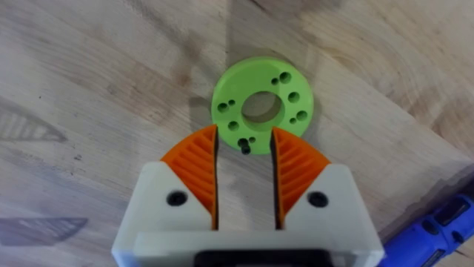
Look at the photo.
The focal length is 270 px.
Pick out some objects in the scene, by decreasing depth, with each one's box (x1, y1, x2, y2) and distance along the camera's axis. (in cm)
1. blue power tool: [379, 182, 474, 267]; 30.0 cm
2. black screw: [238, 138, 251, 155]; 25.0 cm
3. green plastic ring: [211, 57, 314, 154]; 22.3 cm
4. black screw: [167, 191, 187, 206]; 9.4 cm
5. black screw: [307, 191, 329, 208]; 9.4 cm

